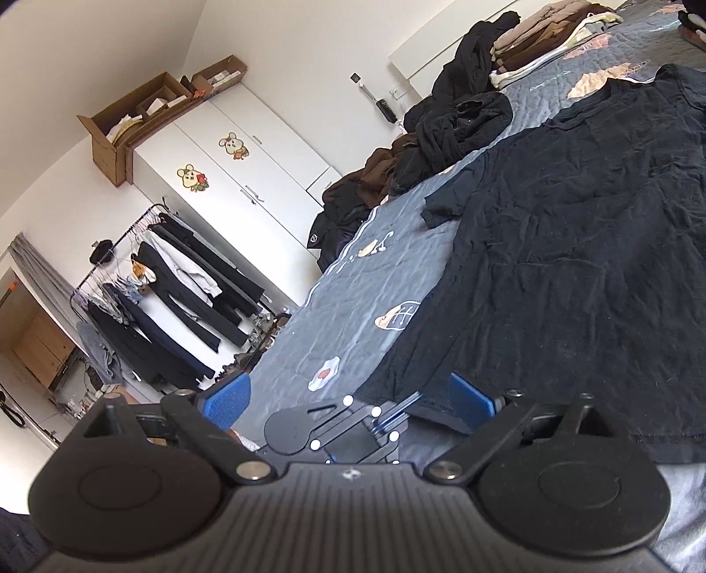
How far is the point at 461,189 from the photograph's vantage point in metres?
0.601

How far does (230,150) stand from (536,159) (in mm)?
2309

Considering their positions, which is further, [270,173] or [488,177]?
[270,173]

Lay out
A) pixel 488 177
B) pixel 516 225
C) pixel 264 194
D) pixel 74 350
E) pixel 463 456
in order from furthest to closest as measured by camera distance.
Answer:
1. pixel 74 350
2. pixel 264 194
3. pixel 488 177
4. pixel 516 225
5. pixel 463 456

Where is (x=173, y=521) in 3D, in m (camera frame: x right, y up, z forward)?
(-0.030, -0.038, 0.040)

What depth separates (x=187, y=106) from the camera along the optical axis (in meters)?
2.035

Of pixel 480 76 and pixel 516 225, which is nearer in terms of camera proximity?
pixel 516 225

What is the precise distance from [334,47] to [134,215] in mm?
1988

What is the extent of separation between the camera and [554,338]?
0.246m

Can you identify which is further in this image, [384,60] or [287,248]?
[287,248]

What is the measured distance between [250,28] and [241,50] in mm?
240

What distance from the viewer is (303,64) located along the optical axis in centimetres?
202.0

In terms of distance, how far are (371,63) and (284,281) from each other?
1663 millimetres

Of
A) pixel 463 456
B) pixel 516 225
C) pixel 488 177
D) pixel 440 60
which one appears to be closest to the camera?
pixel 463 456

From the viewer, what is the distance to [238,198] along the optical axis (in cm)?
220.9

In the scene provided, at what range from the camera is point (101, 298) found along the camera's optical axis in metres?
1.729

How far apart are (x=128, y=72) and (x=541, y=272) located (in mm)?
3175

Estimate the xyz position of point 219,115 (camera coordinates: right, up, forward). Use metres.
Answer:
(-1.046, 1.469, 2.223)

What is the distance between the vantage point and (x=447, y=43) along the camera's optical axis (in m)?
1.404

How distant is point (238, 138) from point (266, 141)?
24.7 centimetres

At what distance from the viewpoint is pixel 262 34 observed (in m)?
1.898

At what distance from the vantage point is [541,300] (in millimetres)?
283

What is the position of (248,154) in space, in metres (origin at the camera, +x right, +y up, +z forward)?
(-0.784, 1.109, 2.312)
